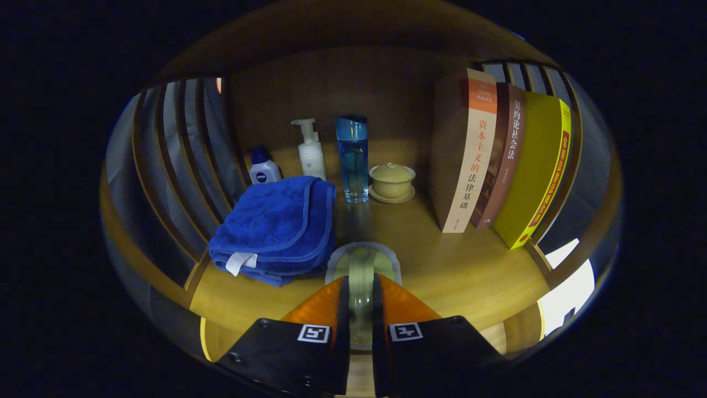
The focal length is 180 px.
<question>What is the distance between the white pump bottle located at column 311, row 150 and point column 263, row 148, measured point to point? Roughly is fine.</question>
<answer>Between the white pump bottle located at column 311, row 150 and point column 263, row 148, the distance is 125 millimeters.</answer>
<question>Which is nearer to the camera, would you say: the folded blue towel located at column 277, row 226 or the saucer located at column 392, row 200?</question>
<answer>Of the folded blue towel located at column 277, row 226 and the saucer located at column 392, row 200, the shallower in depth is the folded blue towel.</answer>
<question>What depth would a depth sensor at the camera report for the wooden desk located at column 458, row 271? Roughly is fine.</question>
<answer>The scene depth at the wooden desk located at column 458, row 271 is 219 millimeters.</answer>
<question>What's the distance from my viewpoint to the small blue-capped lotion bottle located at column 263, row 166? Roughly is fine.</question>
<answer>The scene depth at the small blue-capped lotion bottle located at column 263, row 166 is 364 millimeters.</answer>
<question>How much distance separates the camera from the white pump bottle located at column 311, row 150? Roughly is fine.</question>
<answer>Relative to the camera, the white pump bottle located at column 311, row 150 sits at a depth of 356 millimeters.</answer>
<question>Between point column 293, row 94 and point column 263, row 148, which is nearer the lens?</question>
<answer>Measured from the camera, the closer of point column 263, row 148 and point column 293, row 94 is point column 293, row 94.</answer>
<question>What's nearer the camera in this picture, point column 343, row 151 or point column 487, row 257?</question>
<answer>From the camera's viewpoint, the closer of point column 343, row 151 and point column 487, row 257 is point column 487, row 257.</answer>
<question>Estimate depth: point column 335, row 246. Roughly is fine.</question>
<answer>The depth of point column 335, row 246 is 289 millimeters.</answer>
